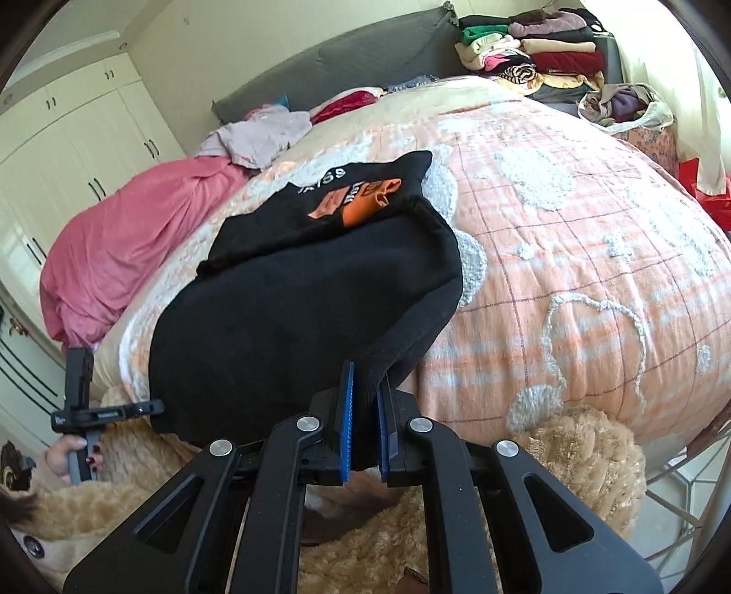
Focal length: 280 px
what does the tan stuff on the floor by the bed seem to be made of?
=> it looks like a fluffy, plush fabric.
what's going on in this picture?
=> a wide-angle view from a black gripper shows it at a bed where a dark garment is laid out, with other clothes and bedding around and another handheld gripper off to the left.
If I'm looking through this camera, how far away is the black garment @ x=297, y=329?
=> ~9.3 in
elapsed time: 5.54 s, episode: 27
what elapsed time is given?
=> 5.54 s
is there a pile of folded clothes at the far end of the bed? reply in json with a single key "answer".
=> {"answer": "yes"}
